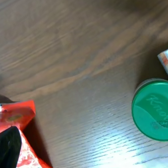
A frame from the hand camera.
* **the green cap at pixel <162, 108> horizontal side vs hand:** right
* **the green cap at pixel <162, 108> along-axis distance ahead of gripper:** 7.2 centimetres
